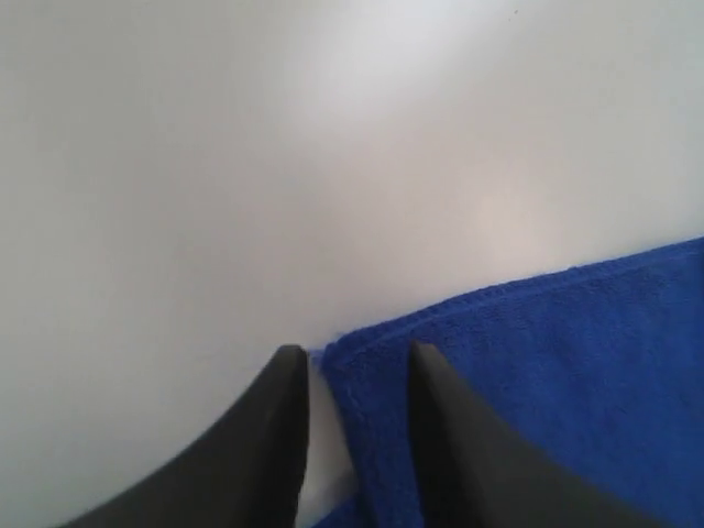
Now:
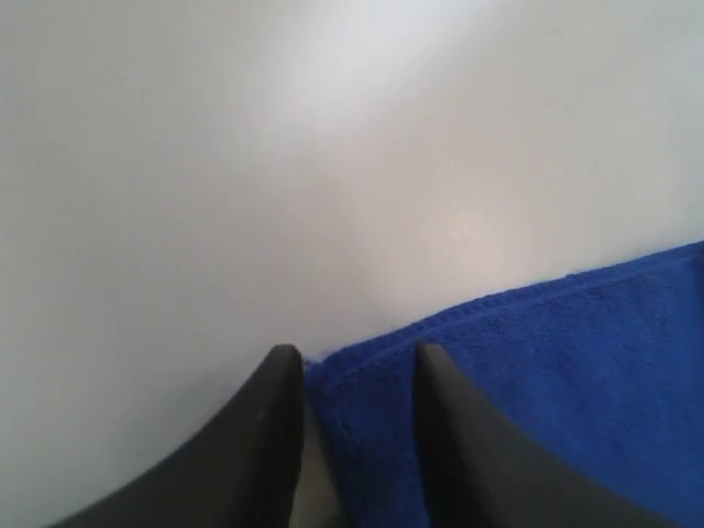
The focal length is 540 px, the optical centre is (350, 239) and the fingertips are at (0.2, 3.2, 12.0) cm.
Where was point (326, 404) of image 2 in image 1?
[338, 378]
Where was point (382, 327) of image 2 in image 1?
[389, 312]
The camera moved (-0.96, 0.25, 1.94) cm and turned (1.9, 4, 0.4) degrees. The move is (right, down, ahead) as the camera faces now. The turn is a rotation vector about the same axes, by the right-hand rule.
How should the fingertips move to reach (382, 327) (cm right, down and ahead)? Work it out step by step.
In image 1: (389, 312)
Lens distortion: small
Without the rotation = (389, 312) rotated by (-1.9, -4, -0.4) degrees = (352, 330)
Shift in x = 352 - 382 = -30 px
Pixels from centre = 352 - 350 = 2 px
Depth = (focal length * move right - pixels from centre * move ahead) / shift = (540 * (-0.96) - 2 * 1.94) / (-30) = (-518.4 - 3.88) / (-30) = -522.28 / (-30) = 17.4 cm
Right of the camera = (x - centre x) * depth / focal length = (382 - 350) * 17.4 / 540 = 1.0 cm
Down from the camera = (y - centre y) * depth / focal length = (327 - 239) * 17.4 / 540 = 2.8 cm
Offset = (right, down, depth) - fingertips = (1.0, 2.8, 17.4) - (0.2, 3.2, 12.0) = (0.8, -0.4, 5.4) cm
Is that point where the fingertips would close? no
